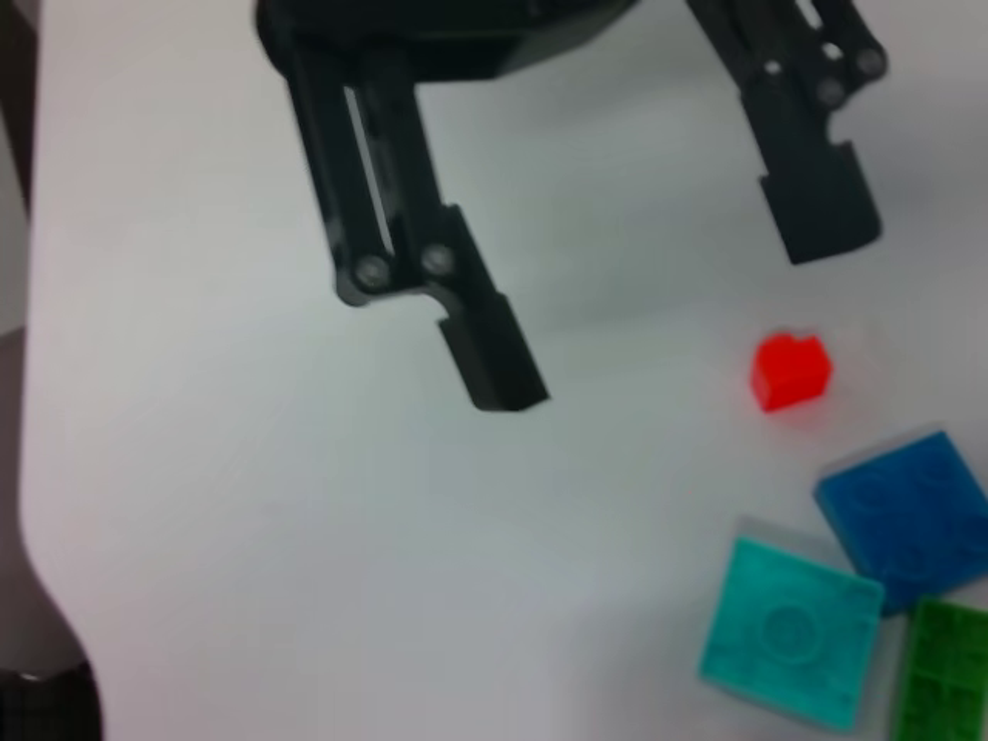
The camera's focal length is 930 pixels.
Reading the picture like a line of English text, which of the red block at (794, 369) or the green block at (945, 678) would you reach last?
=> the green block
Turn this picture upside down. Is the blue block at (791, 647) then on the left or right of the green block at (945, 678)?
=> right
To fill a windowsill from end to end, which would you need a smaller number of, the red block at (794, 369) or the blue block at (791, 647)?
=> the blue block
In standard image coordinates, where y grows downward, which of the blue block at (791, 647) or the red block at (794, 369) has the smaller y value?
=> the red block
